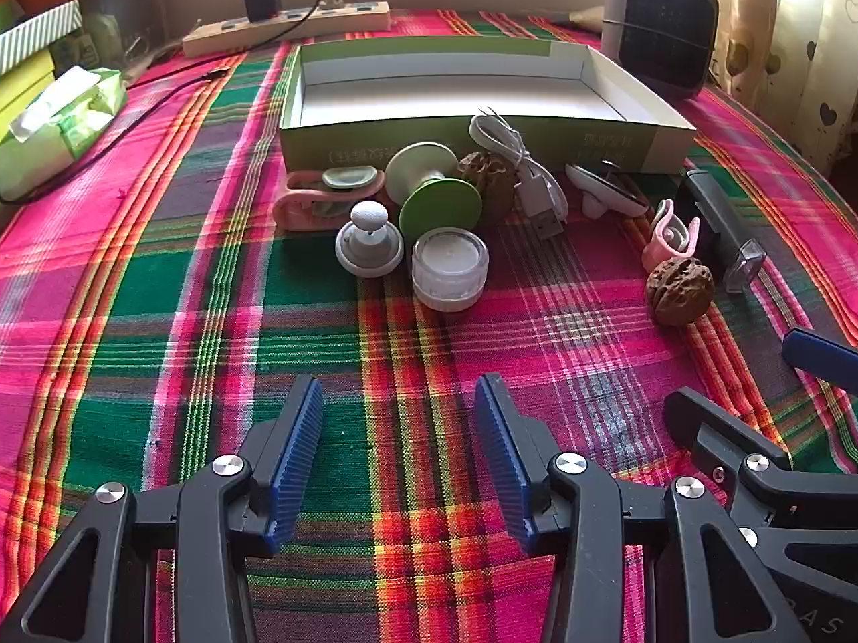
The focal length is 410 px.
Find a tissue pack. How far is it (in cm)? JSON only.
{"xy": [63, 127], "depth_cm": 21.3}
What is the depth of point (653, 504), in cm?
6.3
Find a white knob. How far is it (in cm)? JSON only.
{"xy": [369, 241], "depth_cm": 14.7}
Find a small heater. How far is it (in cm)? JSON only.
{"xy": [662, 24], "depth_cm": 26.0}
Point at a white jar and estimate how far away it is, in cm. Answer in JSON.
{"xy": [451, 265], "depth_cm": 14.1}
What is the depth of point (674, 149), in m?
0.198
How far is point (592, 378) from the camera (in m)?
0.128
